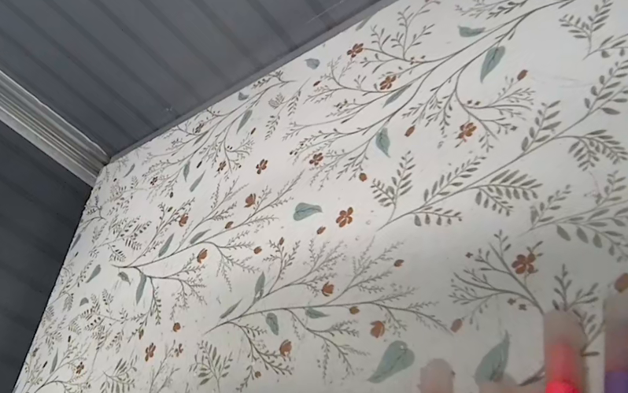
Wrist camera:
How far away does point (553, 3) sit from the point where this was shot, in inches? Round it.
17 in
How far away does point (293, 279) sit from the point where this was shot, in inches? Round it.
18 in
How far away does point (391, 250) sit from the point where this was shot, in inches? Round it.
16 in
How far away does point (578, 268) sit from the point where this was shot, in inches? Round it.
13 in
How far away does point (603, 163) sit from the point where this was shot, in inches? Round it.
14 in
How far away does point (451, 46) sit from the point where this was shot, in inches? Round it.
19 in
